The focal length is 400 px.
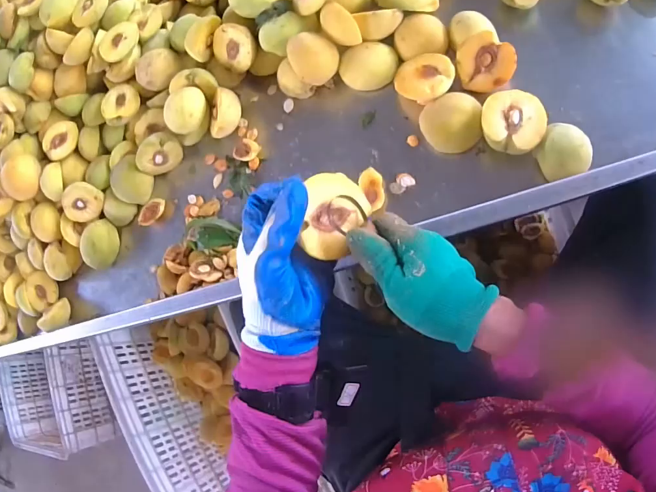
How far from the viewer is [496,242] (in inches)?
23.88

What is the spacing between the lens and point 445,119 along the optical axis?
1.311 feet

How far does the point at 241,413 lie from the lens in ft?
0.991

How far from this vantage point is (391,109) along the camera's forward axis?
45.4cm

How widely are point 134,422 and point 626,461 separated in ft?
2.668

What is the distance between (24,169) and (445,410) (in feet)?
2.259

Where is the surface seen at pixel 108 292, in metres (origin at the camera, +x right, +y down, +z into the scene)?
(-0.346, 0.075, 0.562)

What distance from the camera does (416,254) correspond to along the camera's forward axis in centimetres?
27.9

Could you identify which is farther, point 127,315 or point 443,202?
point 127,315

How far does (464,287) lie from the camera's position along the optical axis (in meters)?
0.265

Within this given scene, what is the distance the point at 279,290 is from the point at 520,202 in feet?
0.769

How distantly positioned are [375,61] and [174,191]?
0.335m

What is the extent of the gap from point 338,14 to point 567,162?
0.980 ft

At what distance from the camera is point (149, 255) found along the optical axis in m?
0.553

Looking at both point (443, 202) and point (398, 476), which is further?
point (443, 202)

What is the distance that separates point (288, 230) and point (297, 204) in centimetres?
1.9

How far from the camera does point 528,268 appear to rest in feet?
1.776

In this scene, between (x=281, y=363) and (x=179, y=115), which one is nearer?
(x=281, y=363)

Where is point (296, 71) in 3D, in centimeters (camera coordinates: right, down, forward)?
(-3.8, -20.6, 44.3)

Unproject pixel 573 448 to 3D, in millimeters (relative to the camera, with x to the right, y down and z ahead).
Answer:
(169, 142, 213)

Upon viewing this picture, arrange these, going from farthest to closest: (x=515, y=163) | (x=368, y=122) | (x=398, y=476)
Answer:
(x=368, y=122) → (x=515, y=163) → (x=398, y=476)

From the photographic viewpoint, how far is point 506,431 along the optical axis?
273 mm

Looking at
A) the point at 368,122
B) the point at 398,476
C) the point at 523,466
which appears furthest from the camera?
the point at 368,122
